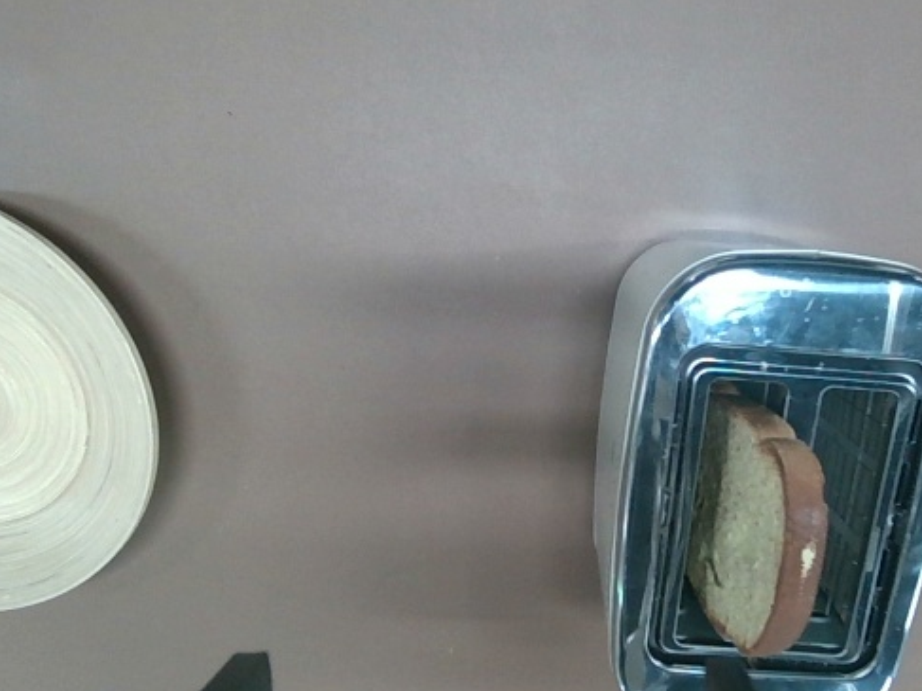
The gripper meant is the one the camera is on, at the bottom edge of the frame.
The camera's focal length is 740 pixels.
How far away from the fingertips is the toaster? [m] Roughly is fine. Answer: 0.24 metres away.
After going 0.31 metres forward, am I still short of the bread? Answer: No
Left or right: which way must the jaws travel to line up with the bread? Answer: For the bread, it's right.
